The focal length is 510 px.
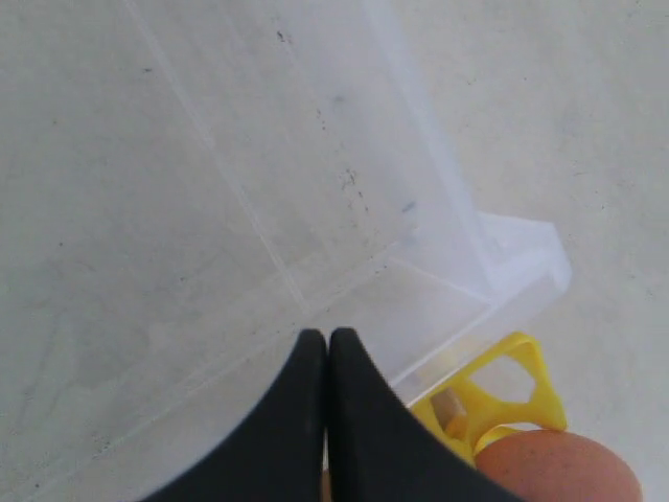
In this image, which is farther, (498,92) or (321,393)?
(498,92)

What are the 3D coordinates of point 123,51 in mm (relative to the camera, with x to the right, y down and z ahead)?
(-63, -54, 157)

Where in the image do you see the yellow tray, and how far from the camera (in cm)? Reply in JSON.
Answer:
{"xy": [512, 388], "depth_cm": 23.1}

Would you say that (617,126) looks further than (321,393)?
Yes

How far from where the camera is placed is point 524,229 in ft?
0.715

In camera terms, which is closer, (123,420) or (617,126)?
(123,420)

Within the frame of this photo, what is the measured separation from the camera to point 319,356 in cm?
10.1

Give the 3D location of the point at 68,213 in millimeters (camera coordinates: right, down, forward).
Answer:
(-81, -5, 159)

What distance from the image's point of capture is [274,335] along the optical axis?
0.189 metres

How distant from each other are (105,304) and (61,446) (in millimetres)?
49

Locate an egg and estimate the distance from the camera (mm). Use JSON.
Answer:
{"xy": [559, 472], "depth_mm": 168}

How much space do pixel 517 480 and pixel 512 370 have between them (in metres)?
0.066

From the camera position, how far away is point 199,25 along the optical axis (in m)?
0.163

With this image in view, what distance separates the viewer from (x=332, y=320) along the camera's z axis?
196 millimetres

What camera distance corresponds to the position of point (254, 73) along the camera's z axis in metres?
0.171

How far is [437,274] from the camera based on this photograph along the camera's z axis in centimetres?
20.6

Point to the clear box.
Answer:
(241, 209)

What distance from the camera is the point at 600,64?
21.9 cm

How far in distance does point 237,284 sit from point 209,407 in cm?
4.6

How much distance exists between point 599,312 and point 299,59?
0.179 metres
